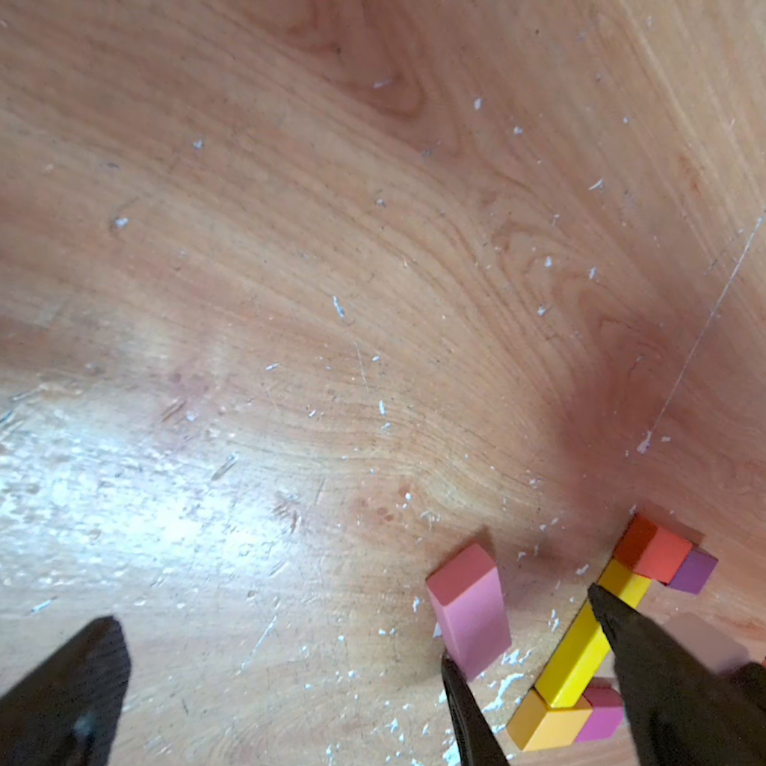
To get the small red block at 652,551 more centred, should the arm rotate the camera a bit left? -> No.
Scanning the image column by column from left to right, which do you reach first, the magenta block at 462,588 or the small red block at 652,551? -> The magenta block.
